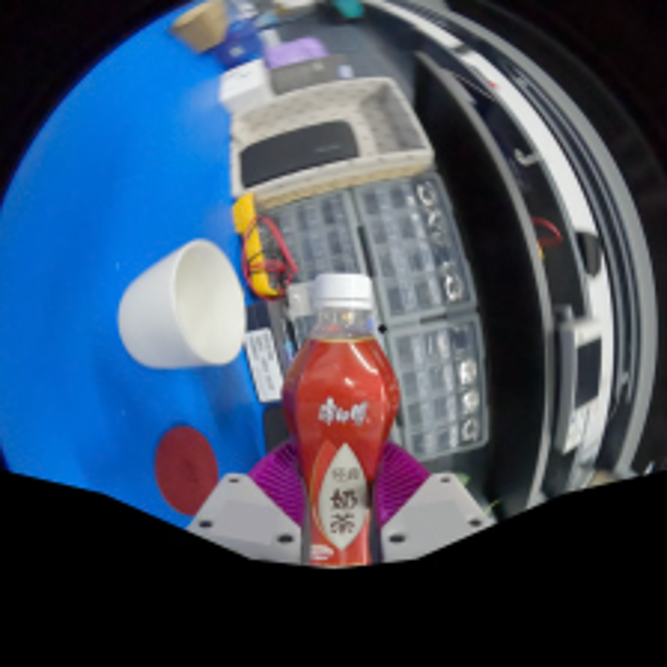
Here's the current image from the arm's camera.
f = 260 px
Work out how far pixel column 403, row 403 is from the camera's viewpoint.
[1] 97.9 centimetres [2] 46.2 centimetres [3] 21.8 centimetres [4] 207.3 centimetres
2
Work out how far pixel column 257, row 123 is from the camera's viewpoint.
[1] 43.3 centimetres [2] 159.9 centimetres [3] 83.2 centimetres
1
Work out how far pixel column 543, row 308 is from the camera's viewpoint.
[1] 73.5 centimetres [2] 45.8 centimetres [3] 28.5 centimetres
3
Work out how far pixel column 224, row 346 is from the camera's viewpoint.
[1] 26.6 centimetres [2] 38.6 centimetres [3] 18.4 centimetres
3
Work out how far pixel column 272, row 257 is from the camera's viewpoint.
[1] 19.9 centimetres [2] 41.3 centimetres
2
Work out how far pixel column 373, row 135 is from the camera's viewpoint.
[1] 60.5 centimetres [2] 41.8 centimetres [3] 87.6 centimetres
2
